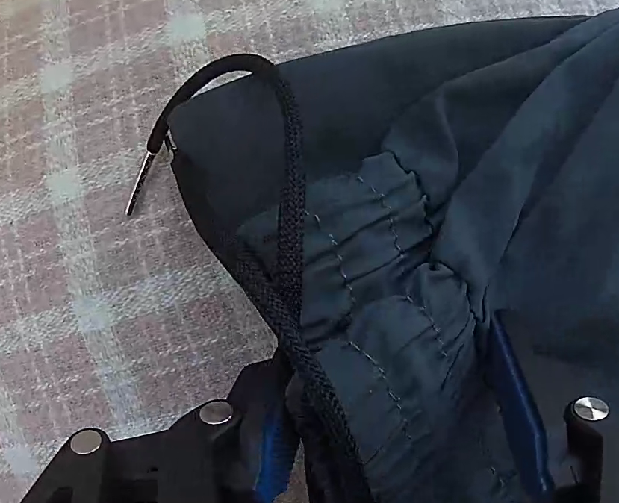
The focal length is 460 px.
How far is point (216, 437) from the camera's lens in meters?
0.074

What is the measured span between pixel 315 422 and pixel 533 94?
4.04 inches

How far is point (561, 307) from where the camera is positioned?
0.364 ft

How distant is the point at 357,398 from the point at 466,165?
2.54 inches

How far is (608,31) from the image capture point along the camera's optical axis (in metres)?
0.113

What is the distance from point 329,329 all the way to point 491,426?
51mm

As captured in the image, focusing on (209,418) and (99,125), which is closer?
(209,418)

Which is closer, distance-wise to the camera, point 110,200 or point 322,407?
point 322,407

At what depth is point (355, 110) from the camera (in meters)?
0.119

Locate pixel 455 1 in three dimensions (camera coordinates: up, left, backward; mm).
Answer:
(85, -47, -135)

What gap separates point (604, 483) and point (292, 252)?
77mm

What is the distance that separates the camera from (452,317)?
0.107 metres

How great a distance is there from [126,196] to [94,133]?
0.95 inches

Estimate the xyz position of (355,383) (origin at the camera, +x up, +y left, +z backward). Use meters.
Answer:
(-0.030, -0.009, -0.102)

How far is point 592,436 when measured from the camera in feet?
0.204

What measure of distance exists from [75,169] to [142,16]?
0.179ft

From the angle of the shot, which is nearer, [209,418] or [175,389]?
[209,418]

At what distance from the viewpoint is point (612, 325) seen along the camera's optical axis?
10.9cm

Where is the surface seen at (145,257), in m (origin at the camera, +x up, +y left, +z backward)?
(-0.003, 0.050, -0.135)

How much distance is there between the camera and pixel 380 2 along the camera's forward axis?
0.135 metres

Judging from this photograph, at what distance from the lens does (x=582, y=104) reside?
11.2 centimetres
